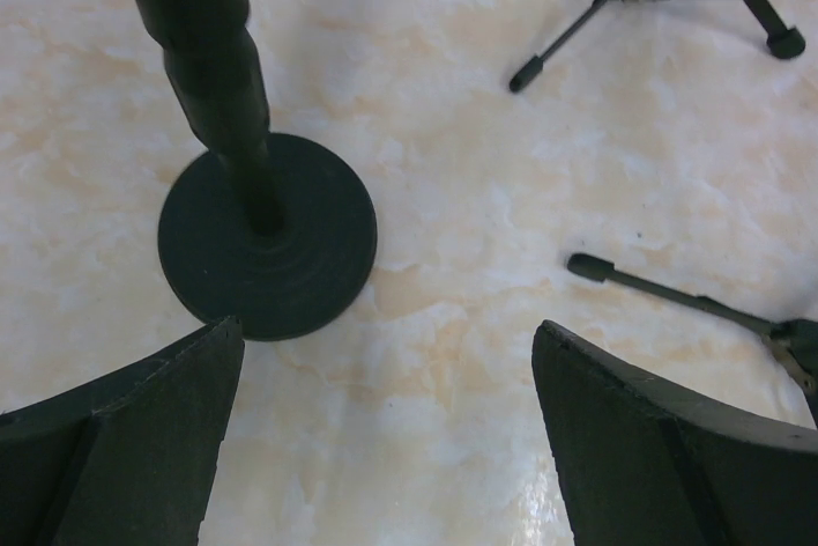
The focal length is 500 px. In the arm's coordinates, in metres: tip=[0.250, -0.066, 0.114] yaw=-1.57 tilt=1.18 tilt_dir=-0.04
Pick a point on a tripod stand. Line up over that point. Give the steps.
Tripod stand: pixel (787, 45)
Spot straight below the gripper: (359, 370)
Offset right in the picture ≈ 0.270 m
Offset up in the picture ≈ 0.208 m
Picture right, in the arm's axes = (cos(yaw), sin(yaw)) = (cos(-1.57), sin(-1.57)) = (0.001, -1.000)
Picture up, in the arm's axes = (-sin(yaw), cos(yaw)) = (1.000, 0.001)
Move = offset right · picture right + offset up · picture up = 0.270 · (0.001, -1.000) + 0.208 · (1.000, 0.001) = (0.208, -0.270) m
New position = tip + move = (0.250, -0.066) + (0.208, -0.270) = (0.458, -0.336) m
Length of the move = √(0.208² + (-0.270)²) = 0.341 m
Lined up to begin with (within 0.02 m)? 0.341 ≥ 0.02, so no
